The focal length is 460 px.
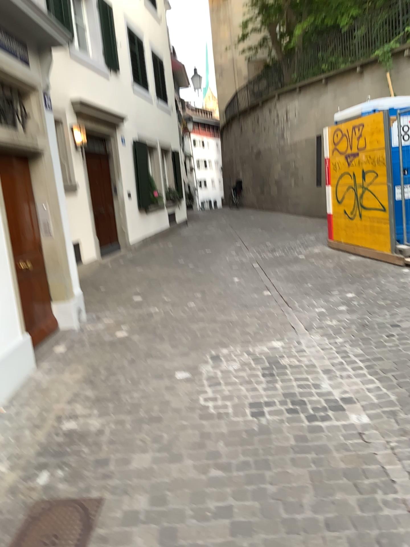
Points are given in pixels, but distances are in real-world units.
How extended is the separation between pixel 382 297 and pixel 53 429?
3651 millimetres

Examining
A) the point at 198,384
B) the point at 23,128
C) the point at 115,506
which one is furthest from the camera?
the point at 23,128

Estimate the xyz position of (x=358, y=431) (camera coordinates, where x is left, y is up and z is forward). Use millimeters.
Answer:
(-874, -912, 2613)

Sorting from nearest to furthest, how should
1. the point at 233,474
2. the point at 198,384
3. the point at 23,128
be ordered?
the point at 233,474
the point at 198,384
the point at 23,128

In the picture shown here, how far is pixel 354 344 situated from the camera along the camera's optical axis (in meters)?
3.86

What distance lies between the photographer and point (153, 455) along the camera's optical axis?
254 centimetres

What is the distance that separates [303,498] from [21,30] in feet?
14.4

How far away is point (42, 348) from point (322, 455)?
280cm

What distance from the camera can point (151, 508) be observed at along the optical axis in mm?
2135

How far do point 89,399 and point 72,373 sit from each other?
52 centimetres

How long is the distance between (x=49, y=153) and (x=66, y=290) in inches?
56.4

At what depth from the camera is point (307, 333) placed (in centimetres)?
422

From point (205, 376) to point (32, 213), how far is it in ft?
7.84

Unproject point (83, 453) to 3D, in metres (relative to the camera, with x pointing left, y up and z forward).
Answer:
(0.70, -1.03, 2.61)

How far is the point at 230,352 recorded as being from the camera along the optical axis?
3.92 metres

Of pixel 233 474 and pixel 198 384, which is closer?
pixel 233 474

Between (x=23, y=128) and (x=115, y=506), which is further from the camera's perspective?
(x=23, y=128)

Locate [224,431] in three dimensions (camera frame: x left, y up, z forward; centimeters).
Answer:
(-11, -95, 271)

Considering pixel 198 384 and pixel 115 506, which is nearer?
pixel 115 506

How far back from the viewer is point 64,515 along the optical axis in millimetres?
2146

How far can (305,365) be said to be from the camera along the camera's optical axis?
3.55m

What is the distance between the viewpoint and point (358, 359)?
3.56m

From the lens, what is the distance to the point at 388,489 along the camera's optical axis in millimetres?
2158
